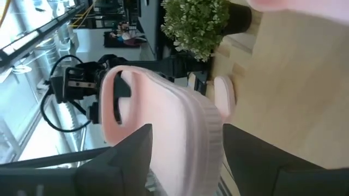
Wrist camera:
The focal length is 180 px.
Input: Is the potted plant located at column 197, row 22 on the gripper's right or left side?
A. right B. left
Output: A. right
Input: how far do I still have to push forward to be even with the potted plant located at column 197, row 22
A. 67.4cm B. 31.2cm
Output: B. 31.2cm
